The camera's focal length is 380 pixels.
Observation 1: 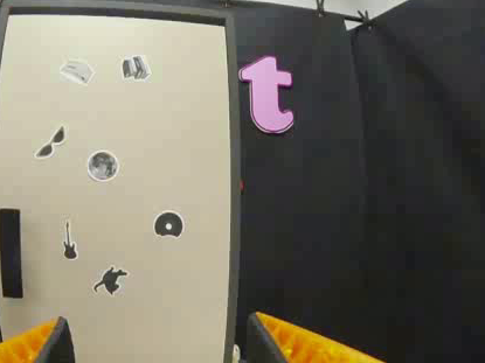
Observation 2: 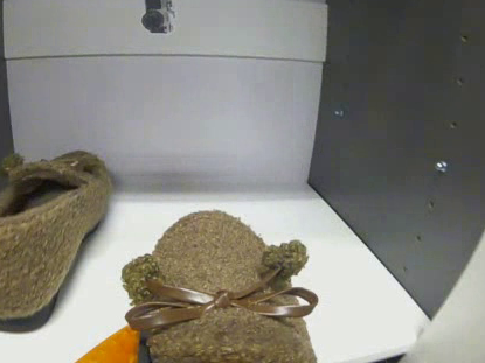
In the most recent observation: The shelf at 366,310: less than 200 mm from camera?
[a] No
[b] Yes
a
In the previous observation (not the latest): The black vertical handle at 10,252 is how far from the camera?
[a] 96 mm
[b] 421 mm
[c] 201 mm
b
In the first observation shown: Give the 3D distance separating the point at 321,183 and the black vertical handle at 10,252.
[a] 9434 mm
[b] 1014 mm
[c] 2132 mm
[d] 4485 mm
b
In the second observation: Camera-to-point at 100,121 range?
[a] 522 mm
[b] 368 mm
b
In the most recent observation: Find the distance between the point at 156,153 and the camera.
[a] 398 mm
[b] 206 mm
a
